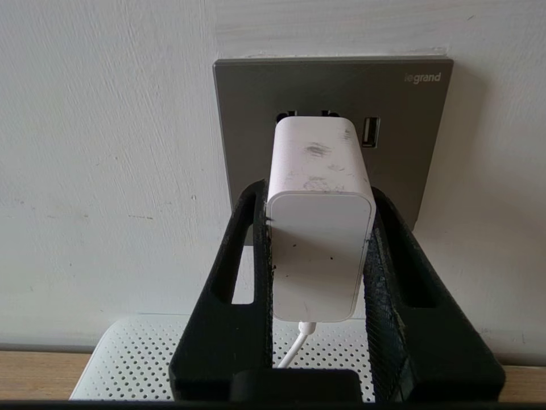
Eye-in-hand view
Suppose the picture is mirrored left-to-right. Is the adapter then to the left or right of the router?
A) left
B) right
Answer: A) left
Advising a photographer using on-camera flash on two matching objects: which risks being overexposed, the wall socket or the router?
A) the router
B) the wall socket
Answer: B) the wall socket
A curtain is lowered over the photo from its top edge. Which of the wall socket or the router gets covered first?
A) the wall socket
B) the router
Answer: A) the wall socket
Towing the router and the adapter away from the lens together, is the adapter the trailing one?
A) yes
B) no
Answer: A) yes
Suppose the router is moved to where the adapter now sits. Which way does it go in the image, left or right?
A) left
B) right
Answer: B) right
